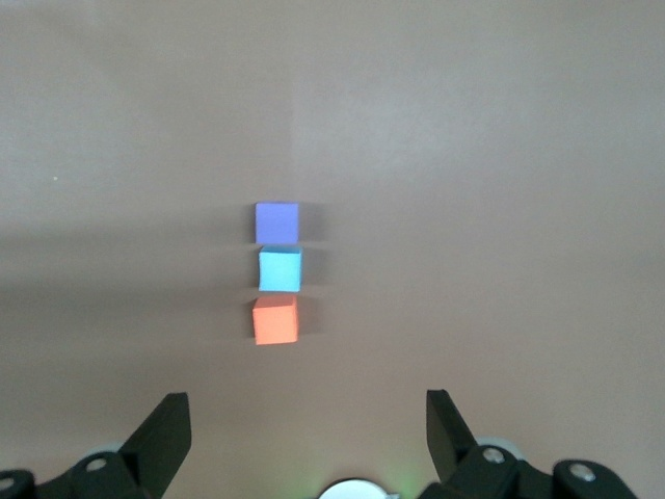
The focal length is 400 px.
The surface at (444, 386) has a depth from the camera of 0.74 m.
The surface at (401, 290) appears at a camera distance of 0.69 m.
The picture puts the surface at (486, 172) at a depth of 0.66 m.
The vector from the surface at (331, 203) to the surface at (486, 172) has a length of 0.26 m.
